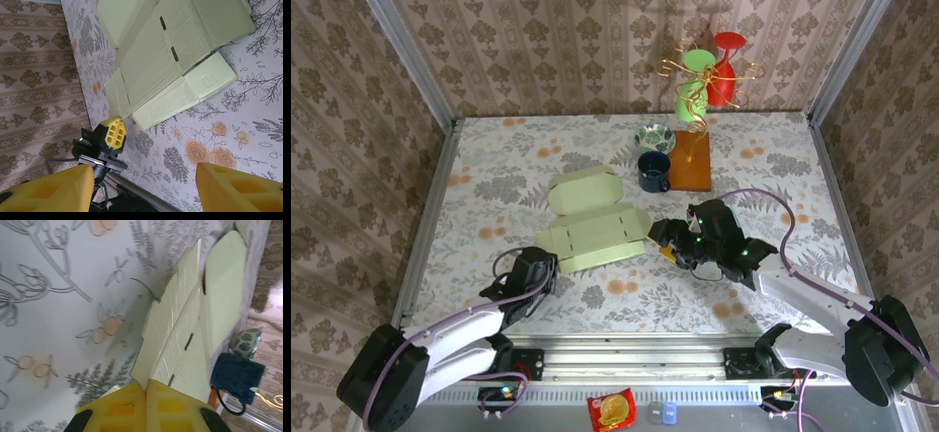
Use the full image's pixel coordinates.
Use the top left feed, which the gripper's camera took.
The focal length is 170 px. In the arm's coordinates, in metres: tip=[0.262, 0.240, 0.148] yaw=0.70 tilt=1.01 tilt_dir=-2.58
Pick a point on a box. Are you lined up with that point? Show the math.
Box: pixel (177, 62)
Going straight down, the gripper lands at: (263, 117)
Error right in the picture ≈ -0.086 m
Error up in the picture ≈ 0.048 m
Picture right, in the arm's axes = (cos(yaw), sin(yaw)) = (cos(0.70), sin(0.70)) = (0.765, 0.644)
Picture up, in the arm's axes = (-sin(yaw), cos(yaw)) = (-0.644, 0.765)
Move = error right * picture right + error up * picture up = -0.086 * (0.765, 0.644) + 0.048 * (-0.644, 0.765) = (-0.097, -0.019) m
New position = tip + move = (0.262, 0.240) + (-0.097, -0.019) = (0.165, 0.221) m
Length of the move = sqrt((-0.097)^2 + (-0.019)^2) = 0.099 m
Lined up (within 0.02 m)? 0.099 >= 0.02, so no
